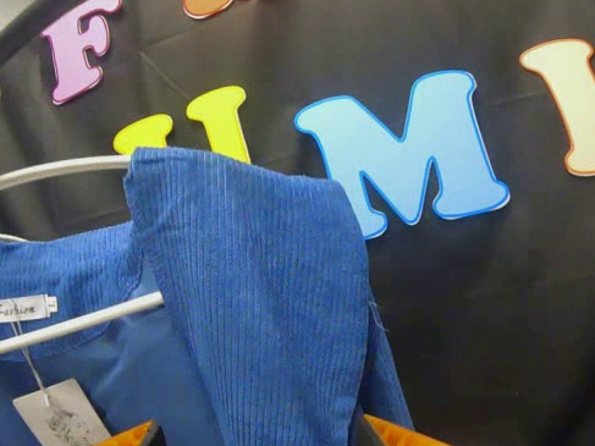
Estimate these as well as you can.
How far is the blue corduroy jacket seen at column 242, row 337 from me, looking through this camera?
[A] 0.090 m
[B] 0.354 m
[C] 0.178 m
[C]
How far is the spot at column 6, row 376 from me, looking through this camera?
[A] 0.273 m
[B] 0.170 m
[B]
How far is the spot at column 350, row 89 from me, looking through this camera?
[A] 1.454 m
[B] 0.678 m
[B]
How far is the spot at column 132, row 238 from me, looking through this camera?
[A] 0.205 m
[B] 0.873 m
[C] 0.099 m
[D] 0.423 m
[A]
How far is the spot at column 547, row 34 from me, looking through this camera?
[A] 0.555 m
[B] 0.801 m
[A]
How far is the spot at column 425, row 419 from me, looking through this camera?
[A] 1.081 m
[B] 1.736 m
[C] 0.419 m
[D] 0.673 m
[D]
